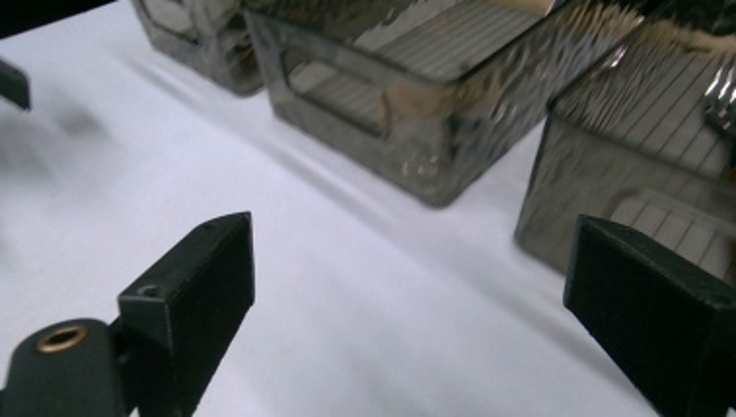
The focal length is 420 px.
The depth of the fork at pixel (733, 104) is 0.265 m.
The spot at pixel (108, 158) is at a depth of 0.281 m.
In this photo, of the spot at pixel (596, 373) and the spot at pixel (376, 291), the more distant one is the spot at pixel (376, 291).
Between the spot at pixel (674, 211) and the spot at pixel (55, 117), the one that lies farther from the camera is the spot at pixel (55, 117).
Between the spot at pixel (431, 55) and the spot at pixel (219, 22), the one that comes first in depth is the spot at pixel (219, 22).
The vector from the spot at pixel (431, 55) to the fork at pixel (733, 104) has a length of 0.202 m.
